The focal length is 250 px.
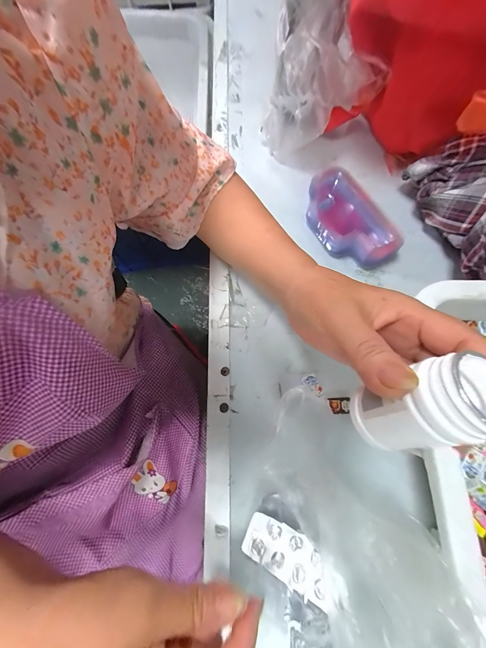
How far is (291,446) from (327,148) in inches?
16.33

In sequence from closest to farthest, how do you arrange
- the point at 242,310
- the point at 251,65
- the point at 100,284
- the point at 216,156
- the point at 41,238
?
the point at 41,238 → the point at 100,284 → the point at 216,156 → the point at 242,310 → the point at 251,65

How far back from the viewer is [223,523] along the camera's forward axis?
0.241m

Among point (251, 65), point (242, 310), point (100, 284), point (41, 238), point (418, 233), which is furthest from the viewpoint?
point (251, 65)

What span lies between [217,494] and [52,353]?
19.9cm

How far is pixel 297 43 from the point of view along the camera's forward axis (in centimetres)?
26.8

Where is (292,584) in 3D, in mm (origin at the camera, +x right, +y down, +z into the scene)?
(42, 223, 216)

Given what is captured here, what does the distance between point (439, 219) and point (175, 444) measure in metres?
0.432

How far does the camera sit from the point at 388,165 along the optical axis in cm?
36.5

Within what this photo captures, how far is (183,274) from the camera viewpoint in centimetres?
102.2

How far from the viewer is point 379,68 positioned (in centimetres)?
28.7

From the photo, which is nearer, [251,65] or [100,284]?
[100,284]

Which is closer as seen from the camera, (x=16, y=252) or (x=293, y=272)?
(x=16, y=252)

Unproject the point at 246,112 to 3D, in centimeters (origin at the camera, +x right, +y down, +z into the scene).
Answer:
(0.5, -32.8, 39.2)

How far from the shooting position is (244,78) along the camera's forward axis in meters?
0.421

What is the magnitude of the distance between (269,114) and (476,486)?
47.1cm

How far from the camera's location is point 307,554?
220 mm

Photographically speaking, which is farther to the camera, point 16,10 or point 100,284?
point 100,284

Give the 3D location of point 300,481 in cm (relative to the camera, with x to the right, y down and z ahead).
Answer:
(5.5, 15.2, 24.2)

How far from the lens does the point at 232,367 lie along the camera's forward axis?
28.9 centimetres

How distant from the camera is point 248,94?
400 mm

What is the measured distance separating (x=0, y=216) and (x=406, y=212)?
0.422 metres

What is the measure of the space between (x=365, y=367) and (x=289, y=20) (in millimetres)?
404
